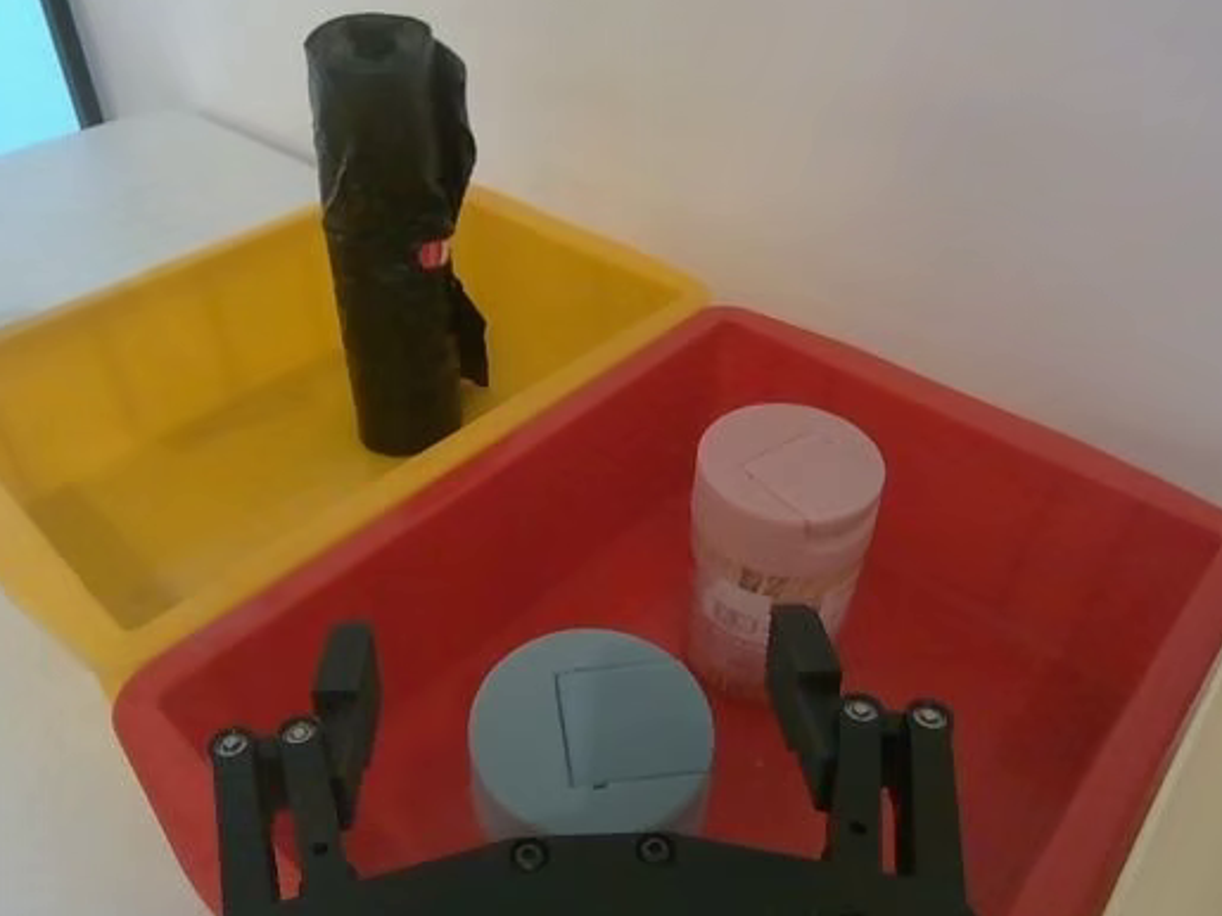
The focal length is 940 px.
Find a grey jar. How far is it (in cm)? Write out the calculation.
Pixel: (589, 724)
Endpoints: (468, 735), (712, 728)
Apparent span = √((712 − 468)² + (735 − 728)²) = 244 px
True span ≈ 4.8 cm
Distance = focal length × true span / apparent span = 940 × 4.8 / 244 = 18.5 cm
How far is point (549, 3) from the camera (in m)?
0.417
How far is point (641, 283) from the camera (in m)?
0.348
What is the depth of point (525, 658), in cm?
19.7
